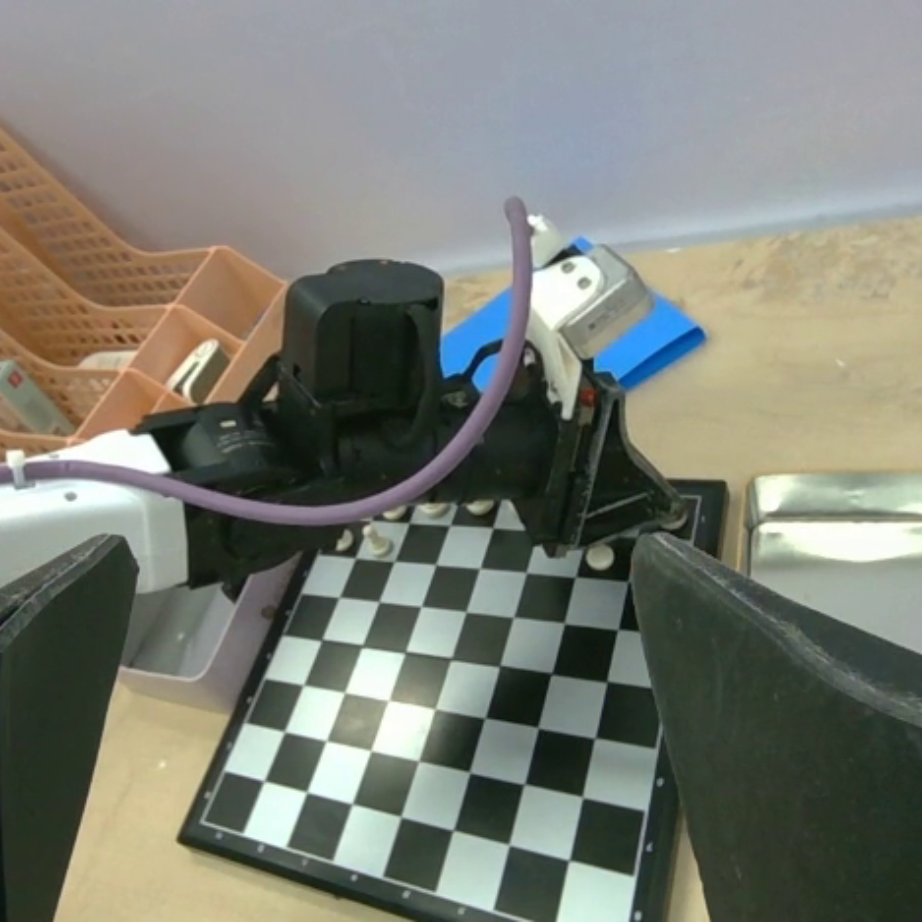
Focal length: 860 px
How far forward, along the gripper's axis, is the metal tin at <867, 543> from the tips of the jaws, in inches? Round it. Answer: 7 in
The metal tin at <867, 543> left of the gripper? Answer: no
